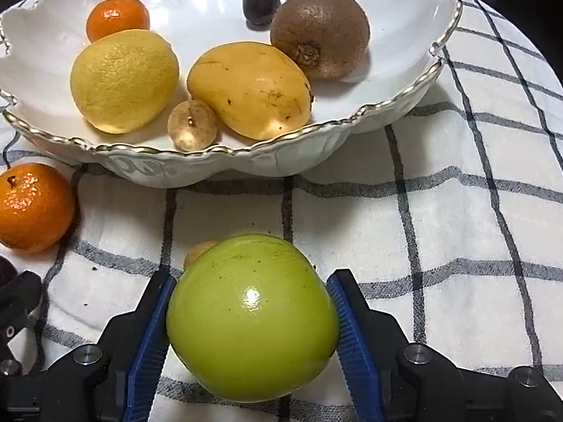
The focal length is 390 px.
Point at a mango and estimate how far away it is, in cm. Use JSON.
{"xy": [250, 90], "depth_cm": 18.5}
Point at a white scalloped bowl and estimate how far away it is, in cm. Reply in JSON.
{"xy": [426, 71], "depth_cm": 14.1}
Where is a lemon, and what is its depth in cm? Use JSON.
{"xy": [125, 80], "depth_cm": 18.2}
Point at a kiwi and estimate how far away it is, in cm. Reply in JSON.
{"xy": [319, 33], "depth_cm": 19.6}
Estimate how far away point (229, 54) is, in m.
0.202
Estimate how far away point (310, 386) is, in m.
0.139
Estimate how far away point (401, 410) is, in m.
0.061
